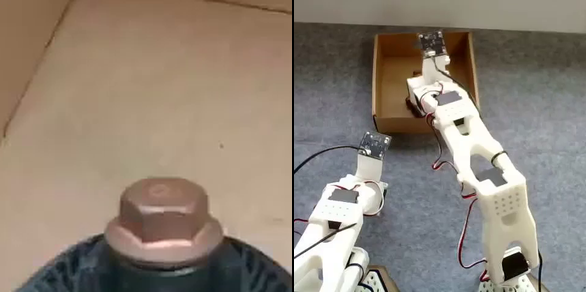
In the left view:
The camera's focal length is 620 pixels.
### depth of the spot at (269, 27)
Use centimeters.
24.2 centimeters, roughly.

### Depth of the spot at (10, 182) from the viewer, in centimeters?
The camera is 23.5 centimeters from the spot at (10, 182).

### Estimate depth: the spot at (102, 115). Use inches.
Maybe 9.5 inches.

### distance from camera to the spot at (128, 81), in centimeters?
That's 24.5 centimeters.

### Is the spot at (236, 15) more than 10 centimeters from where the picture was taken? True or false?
true

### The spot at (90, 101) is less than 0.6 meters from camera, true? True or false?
true

